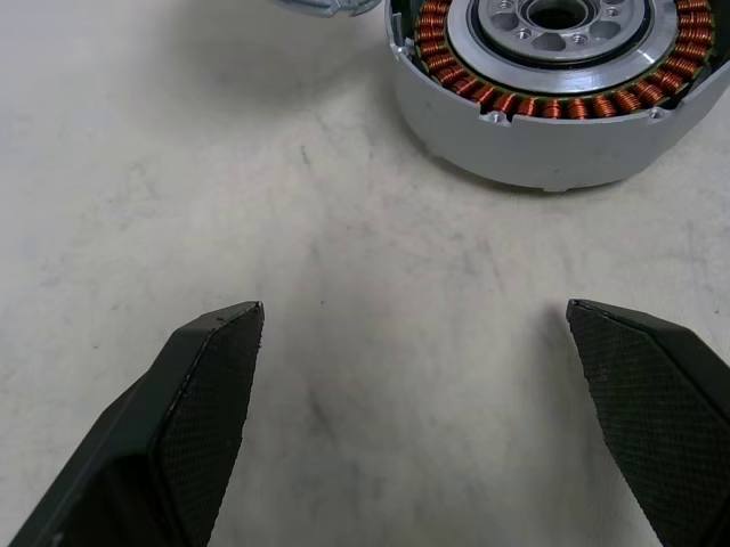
**How far does the camera sit from the spot at pixel x=127, y=274?**
Somewhere near 0.110 m.

**Which is the more distant of the spot at pixel x=629, y=392 and the spot at pixel x=45, y=370?**
It would be the spot at pixel x=45, y=370.

**Could you work out the distance between the spot at pixel x=348, y=173 and the spot at pixel x=629, y=392?**
Around 0.078 m.

**whats closer to the camera the spot at pixel x=570, y=293 or the spot at pixel x=348, y=173**
The spot at pixel x=570, y=293 is closer to the camera.

**Find the distance between the spot at pixel x=570, y=293 and the spot at pixel x=45, y=370.**
About 0.116 m apart.

**Determine whether the spot at pixel x=34, y=382 is positioned at a distance of less than 0.2 m from the camera.**
yes

